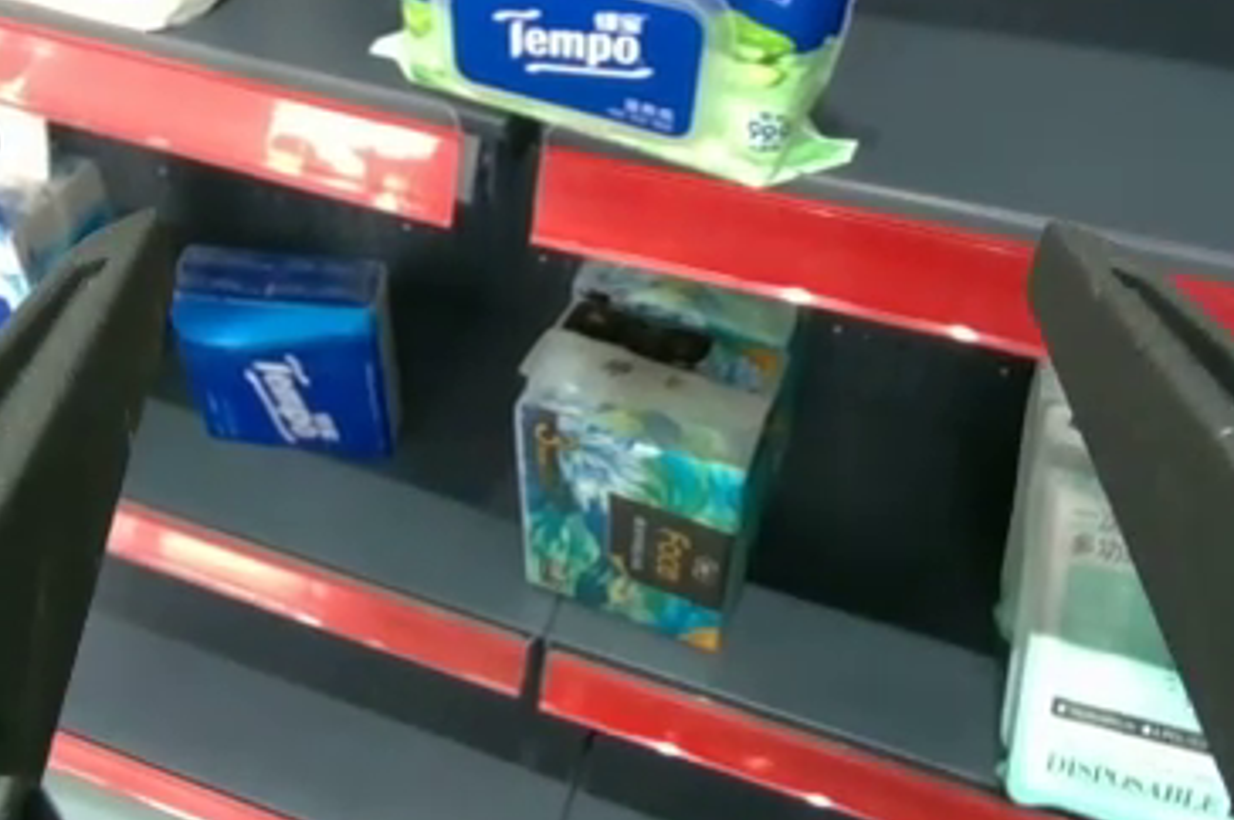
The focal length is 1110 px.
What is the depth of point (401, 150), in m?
0.417
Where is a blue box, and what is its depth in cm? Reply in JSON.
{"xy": [279, 316], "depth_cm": 66.6}
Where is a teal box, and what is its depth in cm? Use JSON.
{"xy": [649, 442], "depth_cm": 54.9}
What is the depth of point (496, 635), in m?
0.650
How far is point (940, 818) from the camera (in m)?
0.611
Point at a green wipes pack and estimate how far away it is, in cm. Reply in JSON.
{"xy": [628, 11], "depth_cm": 36.0}
